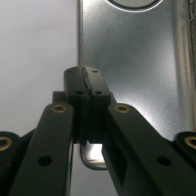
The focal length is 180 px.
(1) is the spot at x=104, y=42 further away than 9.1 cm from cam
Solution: Yes
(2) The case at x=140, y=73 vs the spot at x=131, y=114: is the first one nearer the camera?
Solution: No
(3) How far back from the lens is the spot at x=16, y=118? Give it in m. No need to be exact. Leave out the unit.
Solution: 0.18
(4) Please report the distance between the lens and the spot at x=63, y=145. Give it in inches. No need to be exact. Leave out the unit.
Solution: 2
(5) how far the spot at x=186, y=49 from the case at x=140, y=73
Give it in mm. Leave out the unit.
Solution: 48
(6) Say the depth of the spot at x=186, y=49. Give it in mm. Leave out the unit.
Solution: 171
